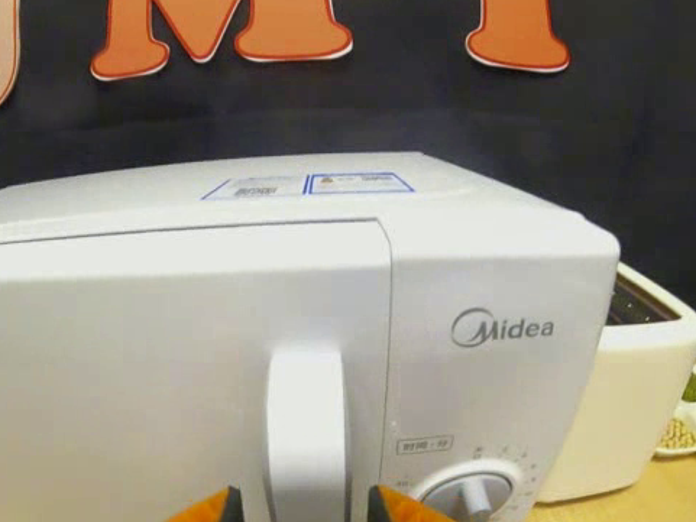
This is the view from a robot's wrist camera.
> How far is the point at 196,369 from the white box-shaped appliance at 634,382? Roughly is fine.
24 cm
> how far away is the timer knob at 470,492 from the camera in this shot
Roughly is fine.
15 cm
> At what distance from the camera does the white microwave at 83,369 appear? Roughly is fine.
12 cm
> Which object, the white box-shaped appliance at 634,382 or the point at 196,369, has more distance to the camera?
the white box-shaped appliance at 634,382
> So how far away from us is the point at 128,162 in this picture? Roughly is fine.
55 cm
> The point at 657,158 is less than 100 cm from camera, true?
yes
